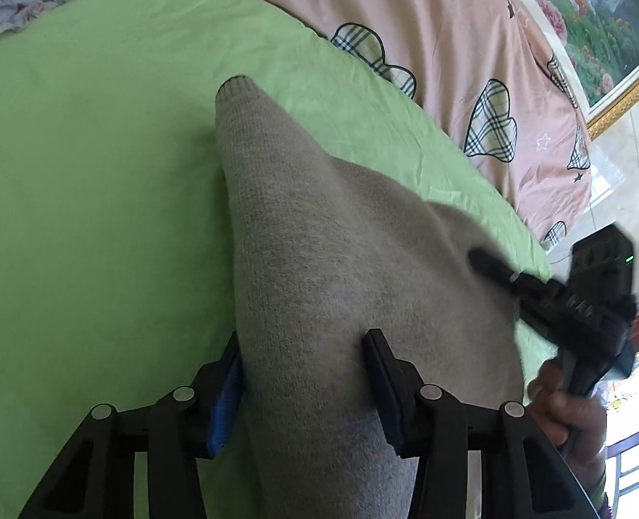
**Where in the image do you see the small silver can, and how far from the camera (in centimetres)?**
Can't see any small silver can.

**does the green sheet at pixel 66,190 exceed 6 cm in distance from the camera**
Yes.

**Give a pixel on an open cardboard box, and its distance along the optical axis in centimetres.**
Open cardboard box not found.

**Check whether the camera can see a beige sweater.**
Yes.

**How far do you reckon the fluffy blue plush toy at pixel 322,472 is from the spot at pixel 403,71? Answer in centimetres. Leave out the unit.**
Not in the image.

